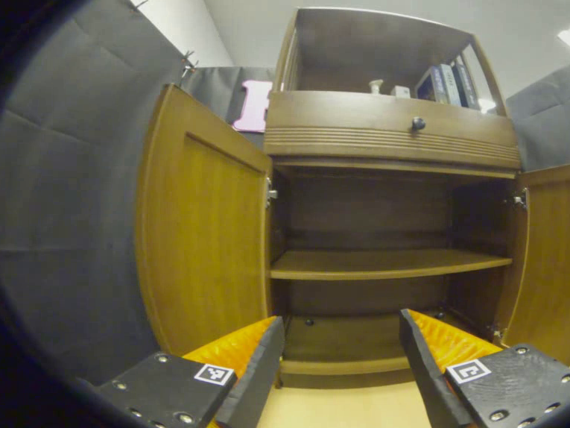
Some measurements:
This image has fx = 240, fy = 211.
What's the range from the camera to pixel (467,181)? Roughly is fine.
49 cm
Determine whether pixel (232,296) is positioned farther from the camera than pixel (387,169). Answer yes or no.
No
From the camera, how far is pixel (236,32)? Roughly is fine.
168 cm
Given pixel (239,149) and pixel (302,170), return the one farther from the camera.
Pixel (302,170)
